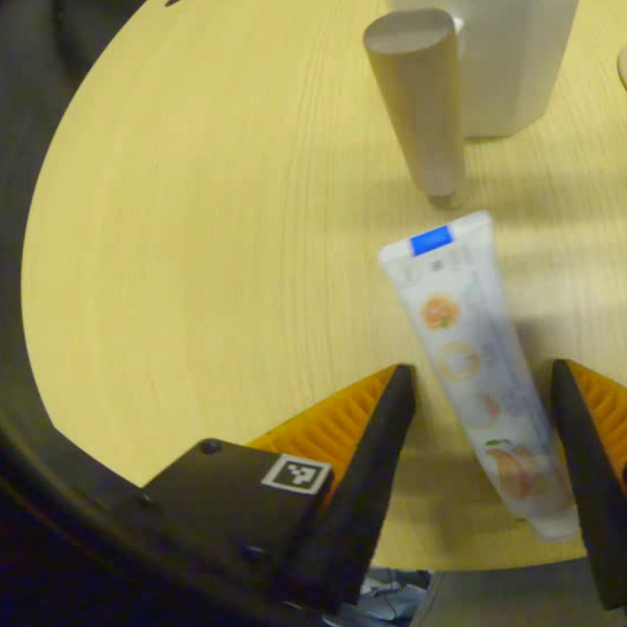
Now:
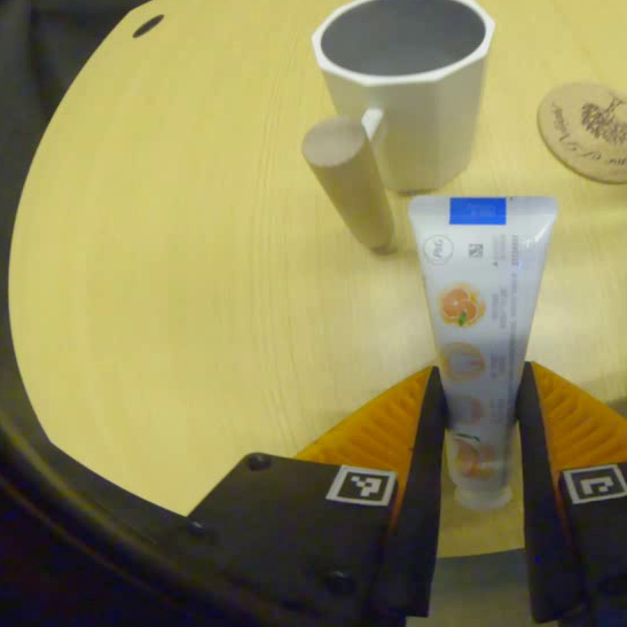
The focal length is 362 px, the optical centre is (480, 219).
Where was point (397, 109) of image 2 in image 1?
[480, 19]
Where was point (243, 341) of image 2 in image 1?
[268, 311]
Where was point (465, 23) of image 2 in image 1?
out of view
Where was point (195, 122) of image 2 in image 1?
[230, 74]
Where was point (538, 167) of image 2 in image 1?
[622, 119]
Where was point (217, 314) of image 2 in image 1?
[239, 280]
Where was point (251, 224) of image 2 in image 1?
[287, 175]
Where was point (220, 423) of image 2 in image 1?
[234, 409]
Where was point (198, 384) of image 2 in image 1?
[212, 362]
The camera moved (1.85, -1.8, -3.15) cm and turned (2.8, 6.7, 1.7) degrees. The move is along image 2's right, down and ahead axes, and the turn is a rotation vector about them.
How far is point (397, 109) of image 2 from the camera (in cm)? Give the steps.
In image 1: (480, 19)
Lens distortion: too large to triangulate
Depth by eye ~ 13.2 cm
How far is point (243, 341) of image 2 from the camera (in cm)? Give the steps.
In image 1: (268, 311)
Lens distortion: too large to triangulate
Depth by eye ~ 16.0 cm
